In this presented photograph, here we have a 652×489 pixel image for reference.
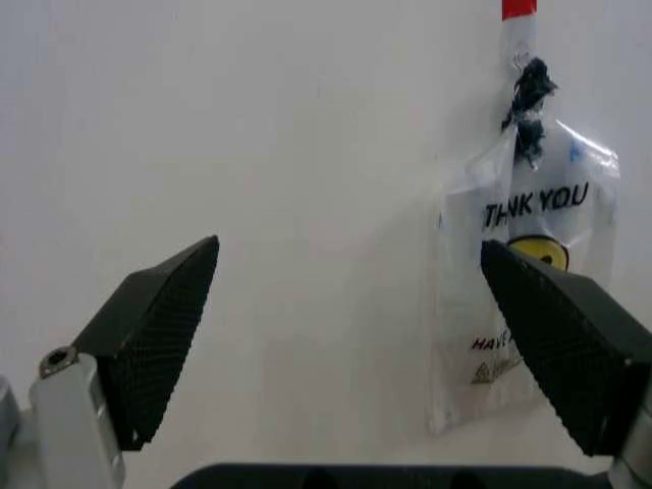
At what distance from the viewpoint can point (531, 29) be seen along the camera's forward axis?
451 mm

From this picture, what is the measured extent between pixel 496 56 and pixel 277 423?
20.55 inches

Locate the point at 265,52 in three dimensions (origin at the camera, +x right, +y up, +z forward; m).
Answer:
(-0.072, 0.183, 0.415)

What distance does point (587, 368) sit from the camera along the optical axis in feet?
0.25

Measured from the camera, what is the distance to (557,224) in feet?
1.60

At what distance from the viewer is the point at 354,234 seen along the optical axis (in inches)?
18.91

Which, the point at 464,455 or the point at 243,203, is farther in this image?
the point at 464,455

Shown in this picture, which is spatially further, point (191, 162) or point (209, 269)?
point (191, 162)

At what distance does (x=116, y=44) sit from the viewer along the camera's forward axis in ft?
1.28

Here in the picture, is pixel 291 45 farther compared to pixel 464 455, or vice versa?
pixel 464 455

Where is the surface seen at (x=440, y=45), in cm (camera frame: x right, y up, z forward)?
(15.8, 20.2, 44.2)

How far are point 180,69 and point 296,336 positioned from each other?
1.032 feet

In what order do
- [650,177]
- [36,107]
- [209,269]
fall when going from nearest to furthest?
1. [209,269]
2. [36,107]
3. [650,177]

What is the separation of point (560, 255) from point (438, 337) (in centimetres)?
20.5

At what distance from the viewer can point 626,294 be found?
0.57 m

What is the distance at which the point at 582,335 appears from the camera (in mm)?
77

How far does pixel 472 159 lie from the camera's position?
0.48 meters

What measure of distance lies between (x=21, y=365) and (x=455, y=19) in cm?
69.2

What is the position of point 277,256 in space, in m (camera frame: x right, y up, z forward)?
(-0.065, -0.011, 0.472)

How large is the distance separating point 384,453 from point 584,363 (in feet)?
1.82

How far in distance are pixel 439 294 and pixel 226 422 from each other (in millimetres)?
361

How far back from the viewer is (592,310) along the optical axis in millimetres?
79

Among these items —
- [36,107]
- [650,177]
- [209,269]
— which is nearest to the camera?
[209,269]
